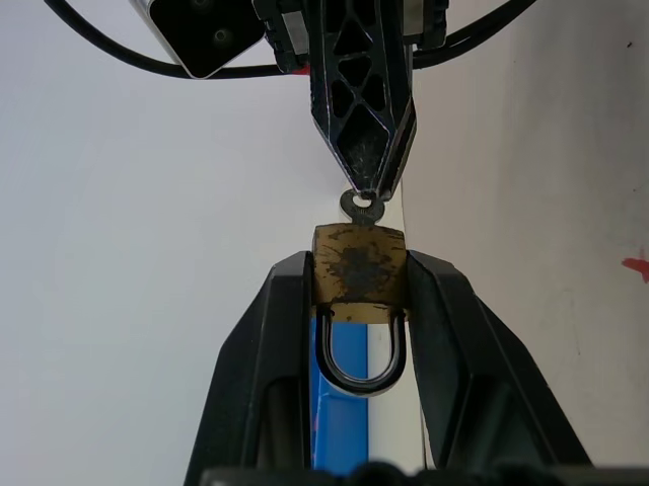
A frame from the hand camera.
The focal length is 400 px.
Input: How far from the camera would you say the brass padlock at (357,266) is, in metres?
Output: 0.088 m
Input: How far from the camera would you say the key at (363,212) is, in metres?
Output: 0.100 m
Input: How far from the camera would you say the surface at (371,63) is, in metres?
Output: 0.099 m
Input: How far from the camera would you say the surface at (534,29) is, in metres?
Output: 0.207 m
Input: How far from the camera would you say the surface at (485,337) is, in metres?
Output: 0.067 m
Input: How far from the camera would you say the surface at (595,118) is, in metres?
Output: 0.156 m
